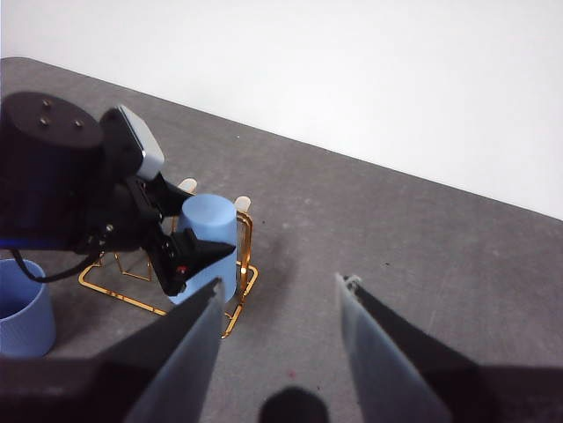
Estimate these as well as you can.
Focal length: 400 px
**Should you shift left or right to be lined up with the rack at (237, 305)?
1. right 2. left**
2

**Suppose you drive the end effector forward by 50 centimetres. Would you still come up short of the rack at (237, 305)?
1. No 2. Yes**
1

